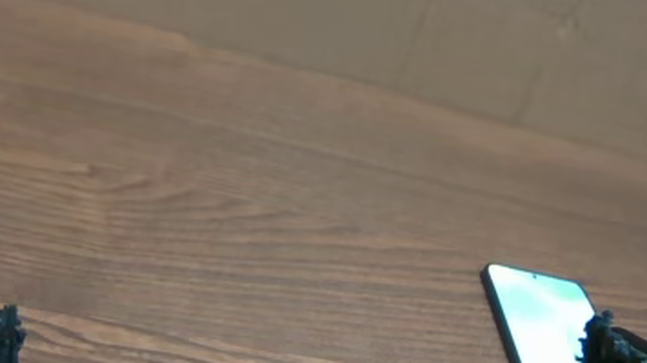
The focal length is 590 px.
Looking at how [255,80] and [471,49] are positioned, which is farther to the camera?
[471,49]

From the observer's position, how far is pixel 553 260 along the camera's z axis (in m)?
0.46

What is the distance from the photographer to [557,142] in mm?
660

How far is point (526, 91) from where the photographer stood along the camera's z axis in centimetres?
65.0

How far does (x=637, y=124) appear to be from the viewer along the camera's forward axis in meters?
0.68

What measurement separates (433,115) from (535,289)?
0.840 feet

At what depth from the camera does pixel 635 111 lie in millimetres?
669

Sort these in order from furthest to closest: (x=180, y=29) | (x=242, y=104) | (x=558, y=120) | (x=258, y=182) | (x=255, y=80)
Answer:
(x=558, y=120) > (x=180, y=29) > (x=255, y=80) > (x=242, y=104) > (x=258, y=182)

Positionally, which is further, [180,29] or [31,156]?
[180,29]

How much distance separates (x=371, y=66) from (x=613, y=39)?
0.842 feet

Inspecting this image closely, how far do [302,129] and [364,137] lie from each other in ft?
0.19

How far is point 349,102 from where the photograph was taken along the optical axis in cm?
58.3

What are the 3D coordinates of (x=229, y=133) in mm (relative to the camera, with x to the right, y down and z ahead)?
(-75, -39, 467)

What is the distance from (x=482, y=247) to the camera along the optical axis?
0.45 meters

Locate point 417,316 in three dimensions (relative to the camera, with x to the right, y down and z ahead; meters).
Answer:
(0.056, 0.081, 0.363)

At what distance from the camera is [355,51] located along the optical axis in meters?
0.62

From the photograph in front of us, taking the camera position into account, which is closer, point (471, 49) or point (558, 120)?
point (471, 49)

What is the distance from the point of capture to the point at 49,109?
0.42m

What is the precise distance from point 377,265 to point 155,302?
5.76 inches

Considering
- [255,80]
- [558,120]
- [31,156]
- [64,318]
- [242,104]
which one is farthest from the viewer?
[558,120]

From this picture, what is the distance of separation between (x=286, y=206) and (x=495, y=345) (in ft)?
0.53

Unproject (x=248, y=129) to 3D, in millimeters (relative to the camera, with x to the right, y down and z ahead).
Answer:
(-62, -43, 481)

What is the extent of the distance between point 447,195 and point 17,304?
1.082ft
